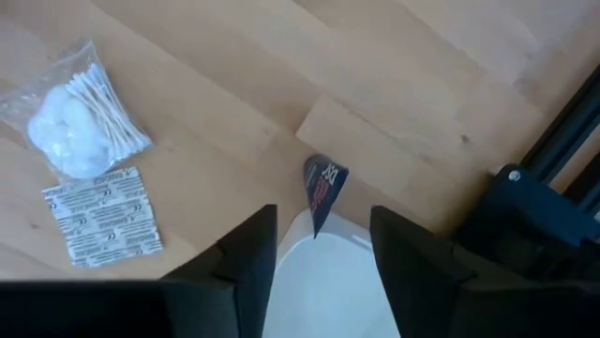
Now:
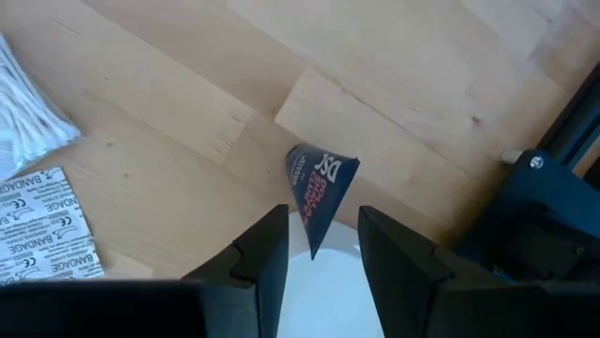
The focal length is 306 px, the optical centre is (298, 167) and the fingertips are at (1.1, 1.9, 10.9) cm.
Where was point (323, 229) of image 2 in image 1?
[323, 219]
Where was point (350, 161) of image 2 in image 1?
[343, 169]
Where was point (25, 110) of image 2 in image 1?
[118, 125]
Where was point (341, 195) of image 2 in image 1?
[336, 194]
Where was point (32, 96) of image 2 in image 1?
[122, 115]
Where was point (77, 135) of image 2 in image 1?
[149, 143]
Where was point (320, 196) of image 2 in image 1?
[323, 195]
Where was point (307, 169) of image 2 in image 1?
[316, 174]
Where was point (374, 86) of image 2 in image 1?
[377, 110]
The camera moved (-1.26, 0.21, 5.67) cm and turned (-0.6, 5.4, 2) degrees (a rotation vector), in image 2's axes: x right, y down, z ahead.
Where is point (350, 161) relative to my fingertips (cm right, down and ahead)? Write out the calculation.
Same point in image 1: (343, 169)
Lens distortion: small
Without the rotation = (343, 169) rotated by (0.6, -5.4, -2) degrees = (314, 165)
Shift in x = 314 - 350 = -36 px
Pixels from centre = 314 - 298 = 16 px
Depth = (focal length * move right - pixels from centre * move ahead) / shift = (306 * (-1.26) - 16 * 5.67) / (-36) = (-385.56 - 90.72) / (-36) = -476.28 / (-36) = 13.2 cm
Right of the camera = (x - centre x) * depth / focal length = (350 - 298) * 13.2 / 306 = 2.2 cm
Down from the camera = (y - centre y) * depth / focal length = (161 - 167) * 13.2 / 306 = -0.3 cm
Offset = (right, down, depth) - fingertips = (2.2, -0.3, 13.2) - (1.1, 1.9, 10.9) = (1.1, -2.2, 2.3) cm
Between the fingers? no
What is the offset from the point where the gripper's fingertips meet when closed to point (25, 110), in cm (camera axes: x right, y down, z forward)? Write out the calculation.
Same point in image 1: (118, 125)
Lens distortion: small
Without the rotation = (118, 125) rotated by (0.6, -5.4, -2) degrees = (75, 126)
Shift in x = 75 - 25 = 50 px
Pixels from centre = 75 - 298 = -223 px
Depth = (focal length * move right - pixels from centre * move ahead) / shift = (306 * (-1.26) - (-223) * 5.67) / 50 = (-385.56 - (-1264.41)) / 50 = 878.85 / 50 = 17.6 cm
Right of the camera ≈ -15.9 cm
Down from the camera ≈ -3.3 cm
Offset = (right, down, depth) - fingertips = (-15.9, -3.3, 17.6) - (1.1, 1.9, 10.9) = (-17.0, -5.2, 6.7) cm
Between the fingers? no
